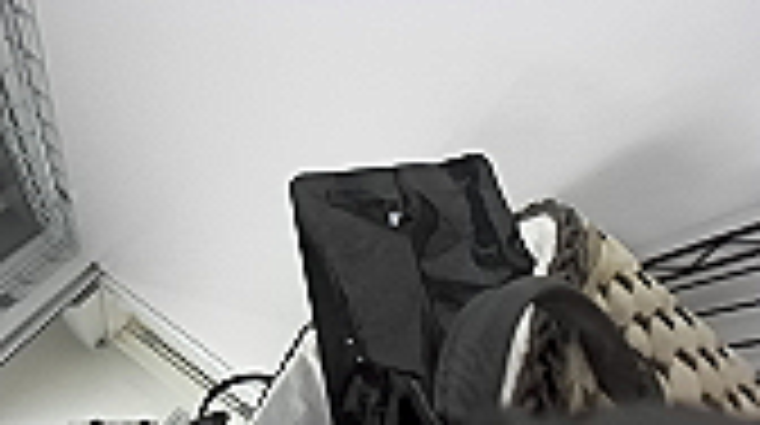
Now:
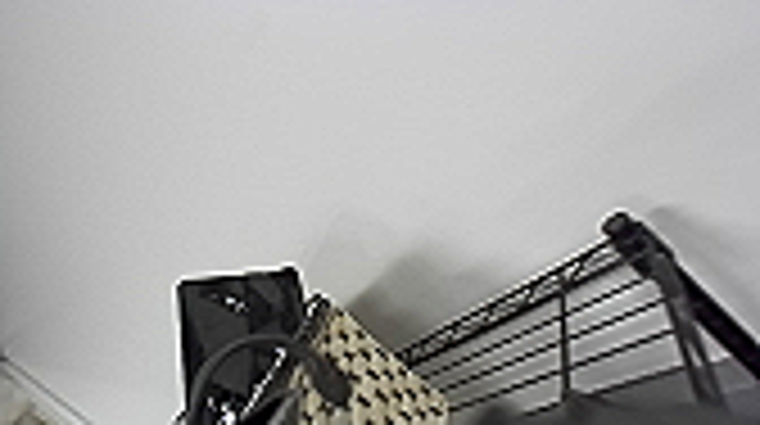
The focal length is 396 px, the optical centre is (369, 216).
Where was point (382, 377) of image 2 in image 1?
[701, 364]
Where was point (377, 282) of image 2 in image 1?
[574, 189]
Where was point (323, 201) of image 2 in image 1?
[504, 45]
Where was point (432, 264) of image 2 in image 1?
[704, 152]
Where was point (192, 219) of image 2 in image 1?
[277, 105]
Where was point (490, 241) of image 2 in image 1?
out of view
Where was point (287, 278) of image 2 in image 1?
[474, 171]
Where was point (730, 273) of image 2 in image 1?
out of view
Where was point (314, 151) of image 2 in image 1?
out of view
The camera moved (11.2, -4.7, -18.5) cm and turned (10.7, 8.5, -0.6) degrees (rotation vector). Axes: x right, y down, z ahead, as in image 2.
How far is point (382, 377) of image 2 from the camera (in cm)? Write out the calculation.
Same point in image 1: (701, 364)
Lens distortion: small
Corrected for the turn = (701, 364) rotated by (-10.7, -8.5, 0.6) degrees = (633, 437)
Shift in x = 633 − 382 = 251 px
Pixels from centre = 633 − 369 = 264 px
Depth = (focal length × move right − pixels from centre × move ahead) / shift = (396 × 11.2 − 264 × (-18.5)) / 251 = (4435.2 − (-4884)) / 251 = 9319.2 / 251 = 37.1 cm
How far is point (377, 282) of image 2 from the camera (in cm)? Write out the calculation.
Same point in image 1: (574, 189)
Lens distortion: small
Corrected for the turn = (574, 189) rotated by (-10.7, -8.5, 0.6) degrees = (505, 264)
Shift in x = 505 − 377 = 128 px
Pixels from centre = 505 − 369 = 136 px
Depth = (focal length × move right − pixels from centre × move ahead) / shift = (396 × 11.2 − 136 × (-18.5)) / 128 = (4435.2 − (-2516)) / 128 = 6951.2 / 128 = 54.3 cm
